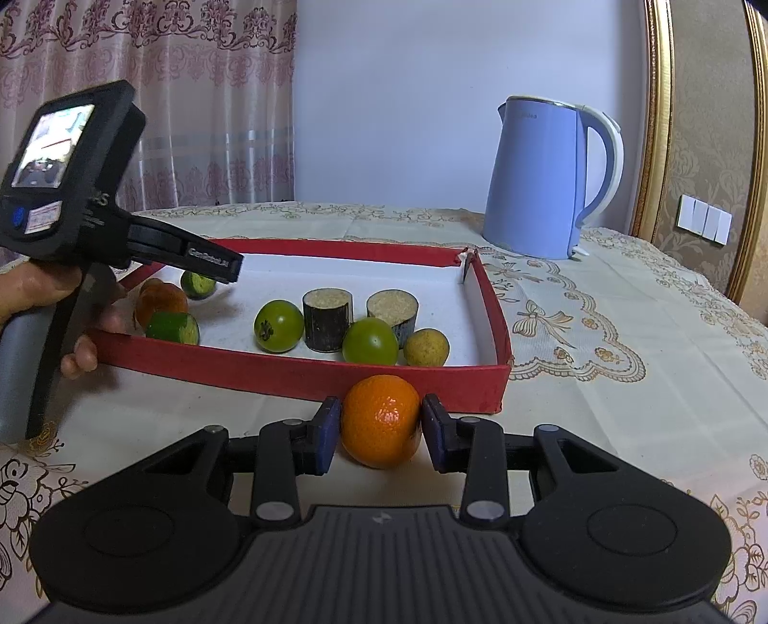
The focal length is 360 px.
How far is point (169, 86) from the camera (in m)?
0.764
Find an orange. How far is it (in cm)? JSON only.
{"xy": [161, 300], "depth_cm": 23.8}
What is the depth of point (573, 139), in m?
0.396
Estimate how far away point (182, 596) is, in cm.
3.3
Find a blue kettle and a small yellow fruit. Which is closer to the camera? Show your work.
Blue kettle: pixel (543, 178), depth ≈ 42.8 cm
Small yellow fruit: pixel (426, 347), depth ≈ 21.6 cm
Comparison: 21.6 < 42.8
Answer: small yellow fruit
